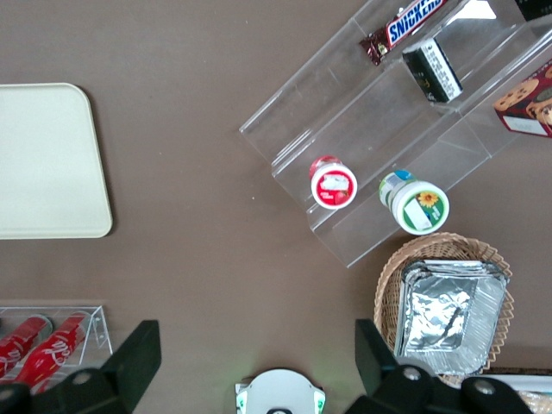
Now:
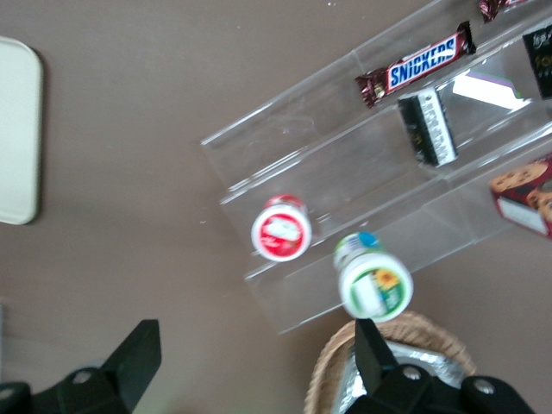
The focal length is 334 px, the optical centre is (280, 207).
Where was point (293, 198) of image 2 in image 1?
[332, 158]
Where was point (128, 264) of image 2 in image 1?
[198, 248]
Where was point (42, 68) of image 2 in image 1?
[88, 100]
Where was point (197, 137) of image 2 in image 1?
[233, 127]
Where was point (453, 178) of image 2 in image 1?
[463, 109]
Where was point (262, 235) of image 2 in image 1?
[320, 191]
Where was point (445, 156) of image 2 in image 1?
[453, 92]
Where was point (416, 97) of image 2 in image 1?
[419, 48]
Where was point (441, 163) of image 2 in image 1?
[450, 98]
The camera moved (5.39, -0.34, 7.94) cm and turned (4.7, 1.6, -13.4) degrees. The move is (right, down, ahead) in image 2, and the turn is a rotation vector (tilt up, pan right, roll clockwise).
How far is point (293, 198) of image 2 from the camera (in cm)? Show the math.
Same point in image 1: (332, 158)
Lens distortion: small
Without the rotation = (332, 158) rotated by (-4.7, -1.6, 13.4) degrees = (329, 198)
Disparity in x = 329 − 293 = 36 px
Pixels from centre = 329 − 280 = 49 px
Depth = (focal length × move right − pixels from centre × move ahead) ÷ disparity = (334 × 5.39 − 49 × 7.94) ÷ 36 = (1800.26 − 389.06) ÷ 36 = 1411.2 ÷ 36 = 39.2 cm
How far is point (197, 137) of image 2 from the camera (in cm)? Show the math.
Same point in image 1: (233, 127)
Lens distortion: small
Without the rotation = (233, 127) rotated by (-4.7, -1.6, 13.4) degrees = (241, 145)
Disparity in x = 241 − 197 = 44 px
Pixels from centre = 241 − 280 = -39 px
Depth = (focal length × move right − pixels from centre × move ahead) ÷ disparity = (334 × 5.39 − (-39) × 7.94) ÷ 44 = (1800.26 − (-309.66)) ÷ 44 = 2109.92 ÷ 44 = 48.0 cm
